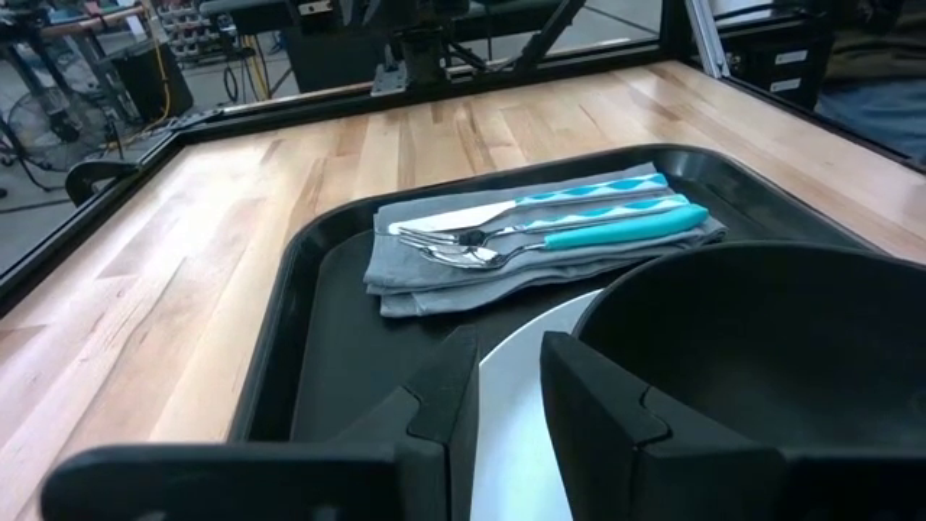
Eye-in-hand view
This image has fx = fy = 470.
distance, fingertips to the tray at (x=336, y=353):
8.1 in
the white plate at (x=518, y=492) L-R distance from jaws:
0.4 in right
fingers to the fork at (x=470, y=238) forward along the gripper's axis:
8.8 in
wrist cam up-down from the tool axis to the white plate:
3.9 in down
the white plate camera range:
7.7 in
lateral gap from the fingertips to the fork at (x=470, y=238):
0.3 in left
